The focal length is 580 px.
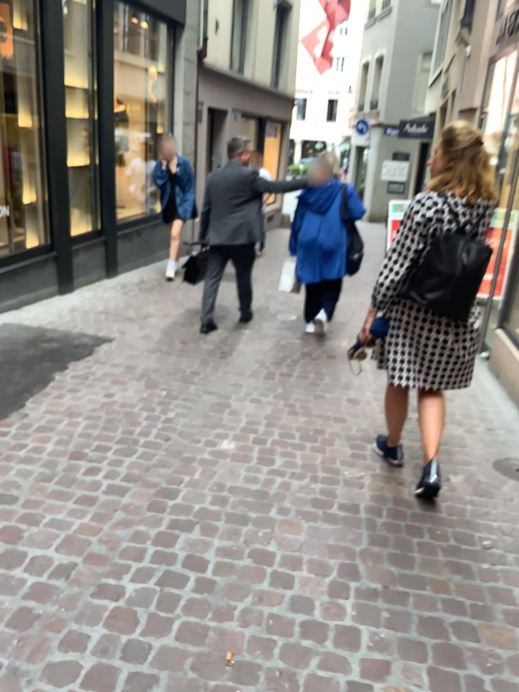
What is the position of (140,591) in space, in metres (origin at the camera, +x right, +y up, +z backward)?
(-0.40, -0.85, -1.95)

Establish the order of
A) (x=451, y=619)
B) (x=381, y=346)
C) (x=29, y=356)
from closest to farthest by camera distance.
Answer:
(x=451, y=619), (x=381, y=346), (x=29, y=356)

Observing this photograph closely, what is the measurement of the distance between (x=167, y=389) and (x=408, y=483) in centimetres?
166

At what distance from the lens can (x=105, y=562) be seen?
2092 millimetres

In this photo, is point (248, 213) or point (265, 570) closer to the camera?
point (265, 570)

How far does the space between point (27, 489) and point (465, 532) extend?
1.89 m

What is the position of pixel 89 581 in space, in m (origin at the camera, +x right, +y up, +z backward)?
(-0.58, -0.83, -1.99)

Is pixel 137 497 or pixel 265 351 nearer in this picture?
pixel 137 497

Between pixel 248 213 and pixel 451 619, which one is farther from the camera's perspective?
pixel 248 213

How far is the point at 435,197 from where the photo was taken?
241 centimetres

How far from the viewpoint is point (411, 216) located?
2.41m

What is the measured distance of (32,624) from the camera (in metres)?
1.79

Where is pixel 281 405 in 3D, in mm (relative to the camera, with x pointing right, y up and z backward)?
(143, -424, -3674)

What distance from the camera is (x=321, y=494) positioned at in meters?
2.67

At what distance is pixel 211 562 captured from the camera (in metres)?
2.13

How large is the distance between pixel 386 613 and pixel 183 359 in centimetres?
276

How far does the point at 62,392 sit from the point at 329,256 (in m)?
2.48

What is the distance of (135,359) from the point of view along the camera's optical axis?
4.25 m

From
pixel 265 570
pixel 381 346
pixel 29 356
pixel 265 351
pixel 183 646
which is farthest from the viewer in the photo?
pixel 265 351

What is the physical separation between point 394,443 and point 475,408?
49.3 inches

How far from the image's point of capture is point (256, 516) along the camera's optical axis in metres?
2.45

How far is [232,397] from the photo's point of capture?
12.3 ft

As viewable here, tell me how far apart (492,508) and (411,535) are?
52 centimetres
